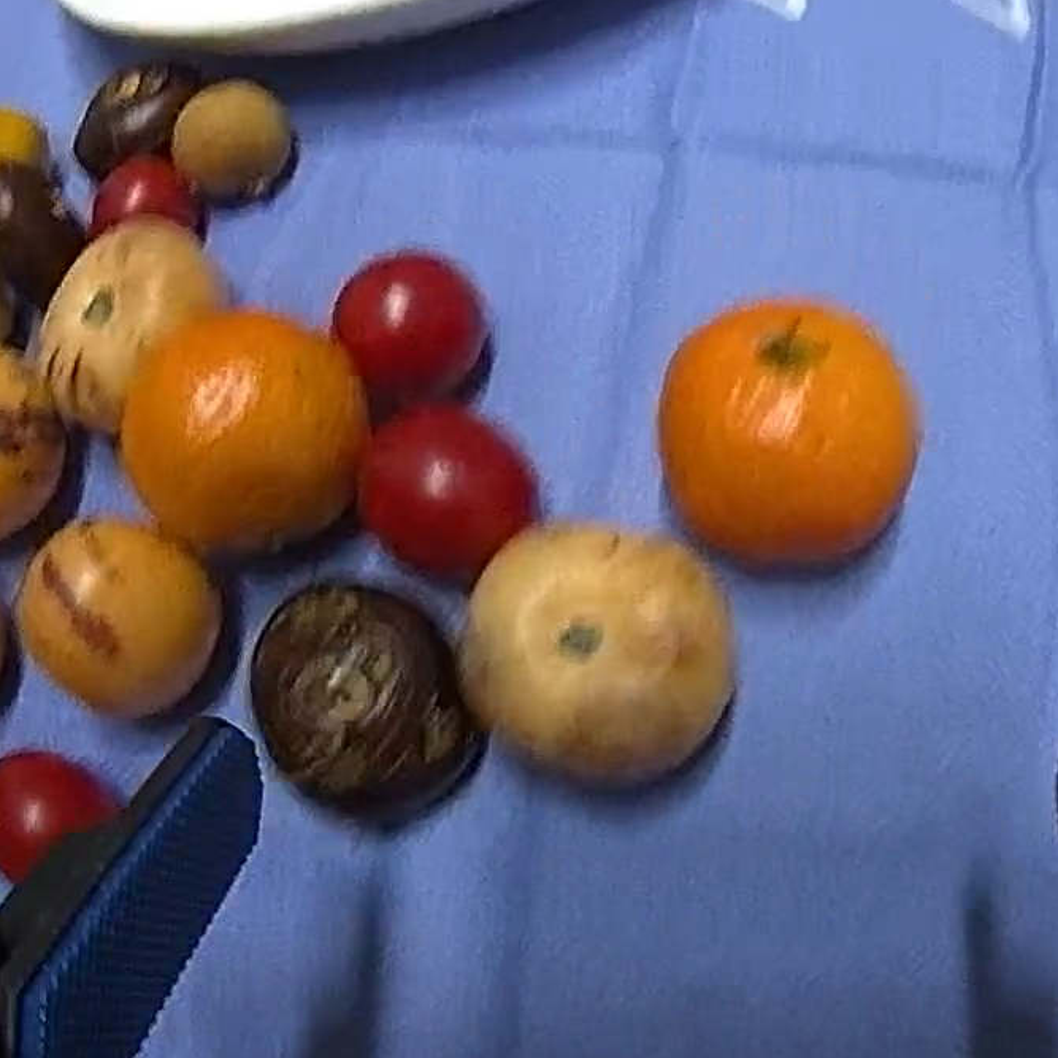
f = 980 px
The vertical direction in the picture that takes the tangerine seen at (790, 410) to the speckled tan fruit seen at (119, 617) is down.
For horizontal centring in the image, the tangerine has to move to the left.
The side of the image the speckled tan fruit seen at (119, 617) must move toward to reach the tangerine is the right.
